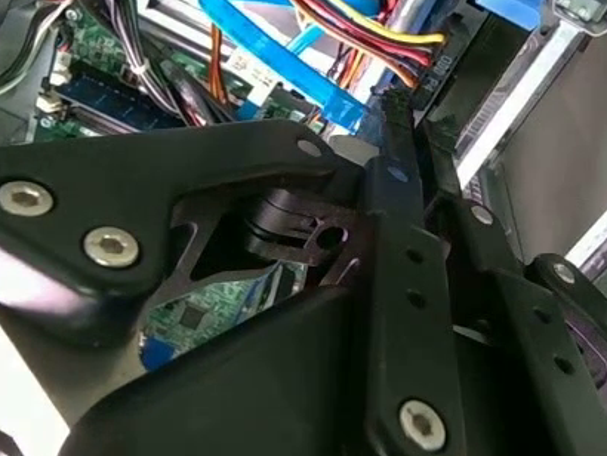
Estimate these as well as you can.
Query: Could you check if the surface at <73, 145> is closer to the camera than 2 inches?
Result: No
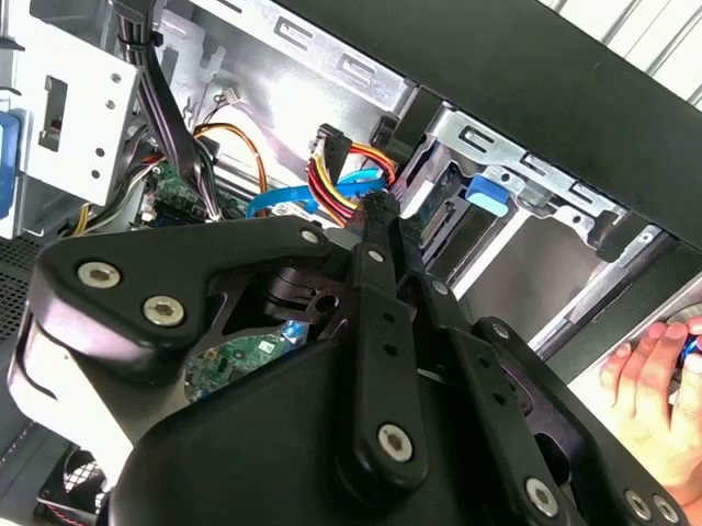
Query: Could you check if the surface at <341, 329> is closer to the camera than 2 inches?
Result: No
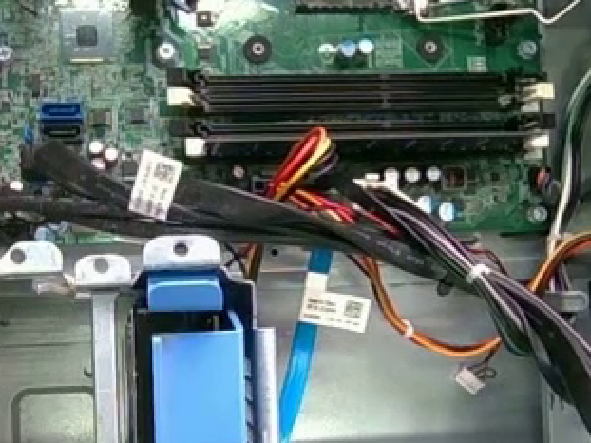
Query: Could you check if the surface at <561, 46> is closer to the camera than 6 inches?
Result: No
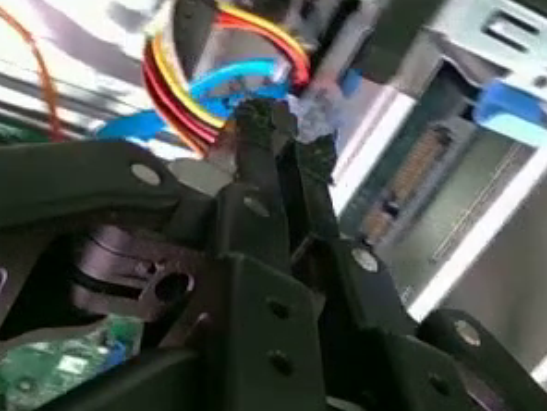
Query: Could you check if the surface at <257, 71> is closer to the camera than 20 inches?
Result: Yes
